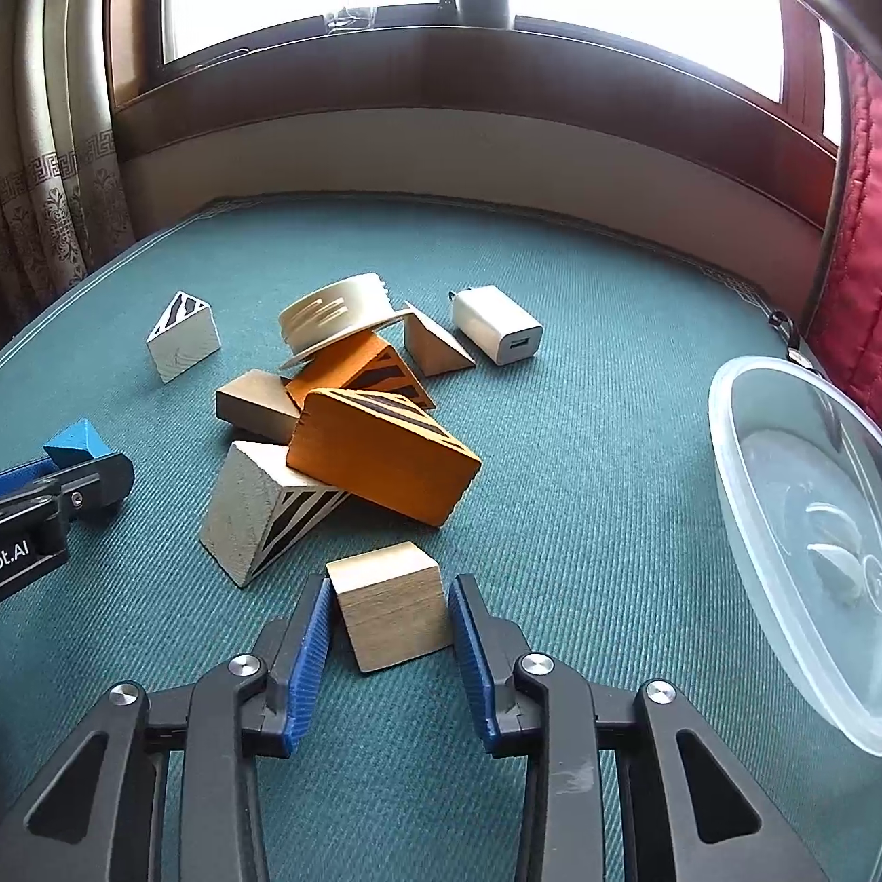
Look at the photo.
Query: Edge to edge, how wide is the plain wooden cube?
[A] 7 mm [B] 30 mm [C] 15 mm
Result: [B] 30 mm
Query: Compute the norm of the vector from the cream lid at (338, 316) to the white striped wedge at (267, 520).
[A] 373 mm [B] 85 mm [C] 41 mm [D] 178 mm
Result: [B] 85 mm
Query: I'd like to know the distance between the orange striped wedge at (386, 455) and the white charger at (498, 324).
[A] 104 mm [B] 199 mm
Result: [A] 104 mm
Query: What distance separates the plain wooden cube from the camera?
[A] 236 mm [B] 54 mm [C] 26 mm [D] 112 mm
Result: [D] 112 mm
